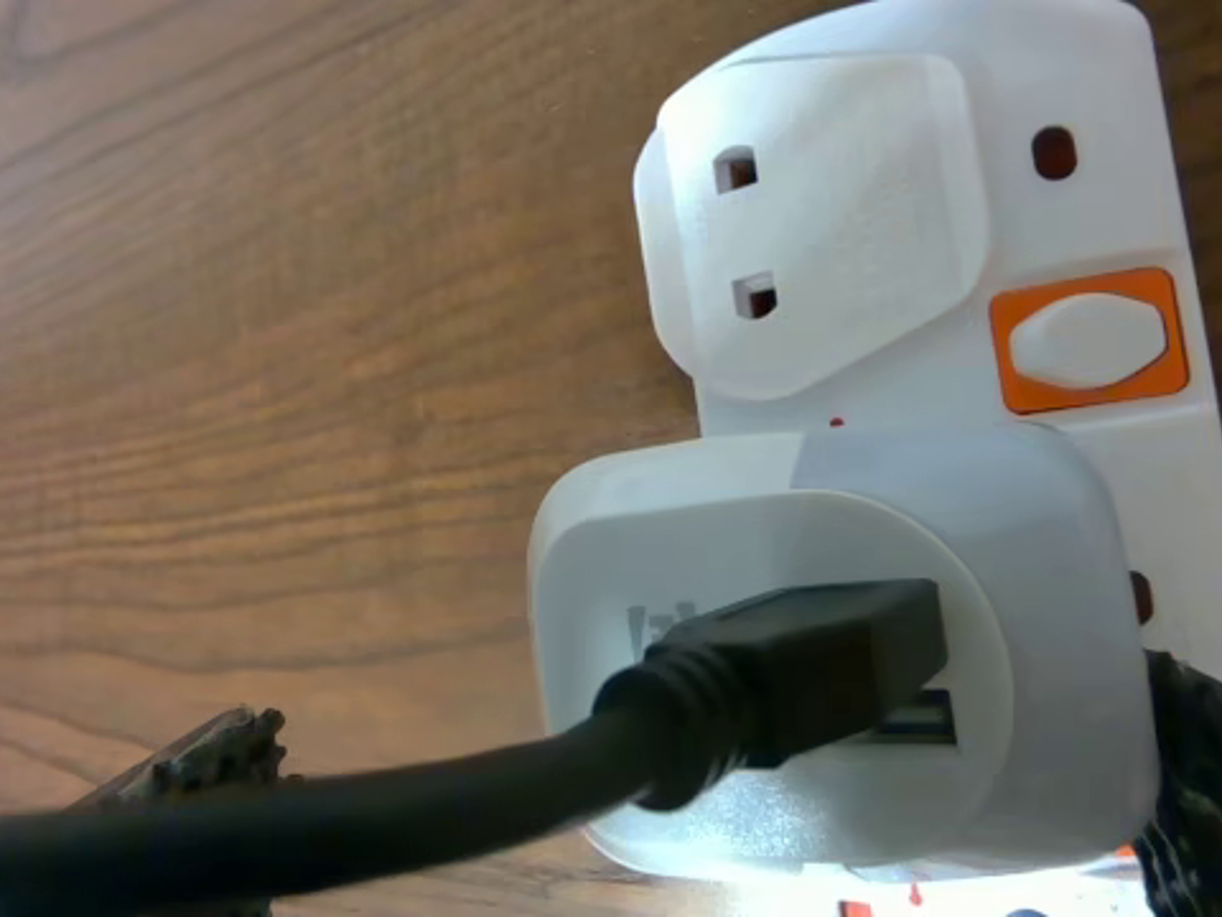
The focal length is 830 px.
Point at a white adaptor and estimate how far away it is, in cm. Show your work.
Location: (912, 230)
Edges: (542, 506), (1212, 392)
Apparent span = √((1212 - 542)² + (506 - 392)²) = 680 px
Actual span ≈ 8.2 cm
Distance = focal length · actual span / apparent span = 830 · 8.2 / 680 = 10.0 cm
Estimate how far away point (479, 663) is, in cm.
17.5
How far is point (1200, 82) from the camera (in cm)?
11.3
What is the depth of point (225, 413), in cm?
21.3
